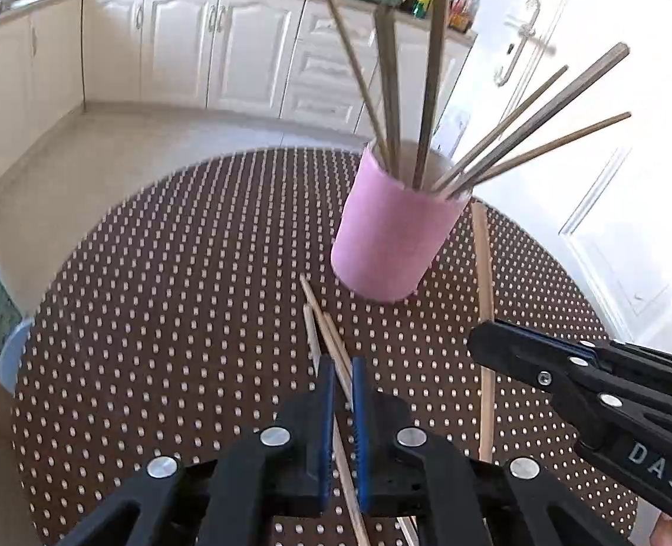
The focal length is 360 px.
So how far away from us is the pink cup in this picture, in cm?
24.2
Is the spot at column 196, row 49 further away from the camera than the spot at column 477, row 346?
yes
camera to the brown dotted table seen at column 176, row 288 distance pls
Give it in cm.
26.0
